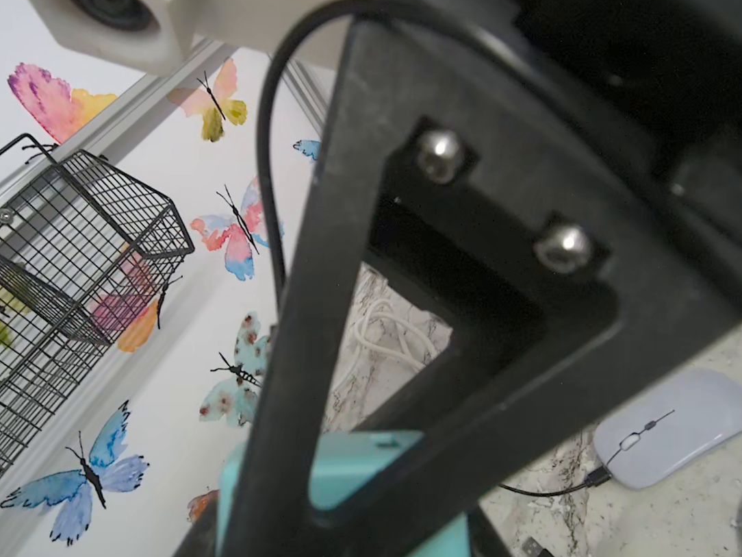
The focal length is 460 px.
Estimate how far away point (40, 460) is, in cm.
47.2
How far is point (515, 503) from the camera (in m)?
0.384
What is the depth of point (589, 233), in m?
0.061
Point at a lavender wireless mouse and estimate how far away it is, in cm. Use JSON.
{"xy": [675, 428], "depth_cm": 34.9}
